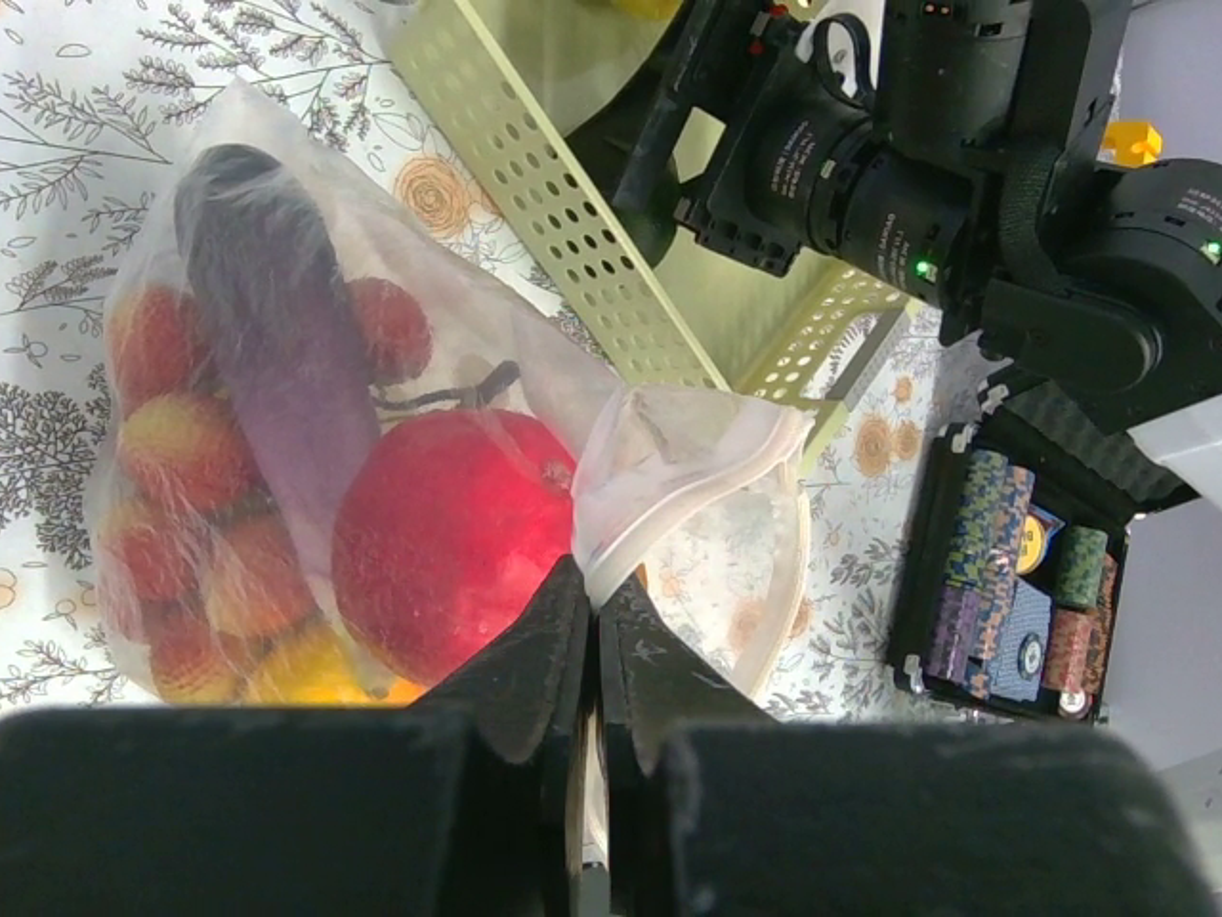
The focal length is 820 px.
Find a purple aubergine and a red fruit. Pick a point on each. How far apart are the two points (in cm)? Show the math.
Purple aubergine: at (249, 230), depth ≈ 24.4 cm
Red fruit: at (390, 316), depth ≈ 23.0 cm
Offset in the image plane ≈ 5.4 cm
Depth offset = 24.4 − 23.0 = 1.4 cm
Straight-line distance = √(offset in the image plane² + depth offset²) = √(5.4² + 1.4²) = 5.6 cm
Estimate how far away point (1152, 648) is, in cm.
81.9
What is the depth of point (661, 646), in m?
0.098
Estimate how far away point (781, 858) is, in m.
0.030
